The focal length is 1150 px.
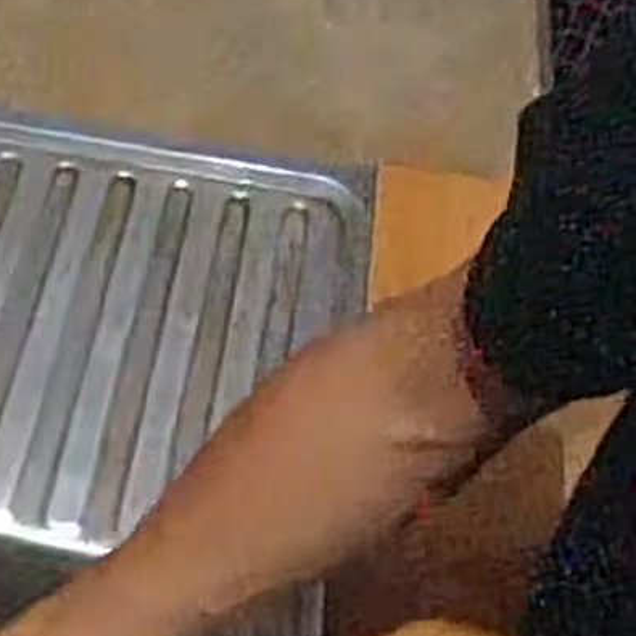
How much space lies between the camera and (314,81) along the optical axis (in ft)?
2.987

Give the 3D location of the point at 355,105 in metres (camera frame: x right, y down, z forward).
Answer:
(0.030, -0.170, 0.910)

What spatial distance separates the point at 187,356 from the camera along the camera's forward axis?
73.5cm

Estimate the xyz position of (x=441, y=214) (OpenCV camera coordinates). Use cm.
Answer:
(8.8, -7.5, 83.2)

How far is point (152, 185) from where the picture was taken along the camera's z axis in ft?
2.633

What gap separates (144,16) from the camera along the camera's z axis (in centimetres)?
91.4

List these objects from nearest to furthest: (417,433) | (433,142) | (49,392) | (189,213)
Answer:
1. (417,433)
2. (49,392)
3. (189,213)
4. (433,142)

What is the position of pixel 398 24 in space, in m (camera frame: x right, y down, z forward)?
(0.067, -0.243, 0.940)

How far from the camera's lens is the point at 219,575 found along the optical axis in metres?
0.479

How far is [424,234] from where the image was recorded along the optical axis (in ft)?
2.725

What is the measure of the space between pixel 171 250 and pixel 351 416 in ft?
1.157

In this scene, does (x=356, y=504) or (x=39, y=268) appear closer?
(x=356, y=504)

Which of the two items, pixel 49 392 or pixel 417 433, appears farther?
pixel 49 392

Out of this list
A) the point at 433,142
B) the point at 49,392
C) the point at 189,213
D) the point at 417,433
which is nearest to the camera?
the point at 417,433

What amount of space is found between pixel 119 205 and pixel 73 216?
0.034 metres

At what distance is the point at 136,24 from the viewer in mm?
908

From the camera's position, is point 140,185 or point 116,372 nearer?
point 116,372

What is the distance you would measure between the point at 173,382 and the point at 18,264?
0.449 ft

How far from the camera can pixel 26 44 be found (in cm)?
86.5

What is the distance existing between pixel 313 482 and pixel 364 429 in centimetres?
3.1

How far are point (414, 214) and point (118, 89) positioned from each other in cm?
25.1

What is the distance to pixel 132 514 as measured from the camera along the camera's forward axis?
66.7cm

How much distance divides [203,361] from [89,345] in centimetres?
7.4
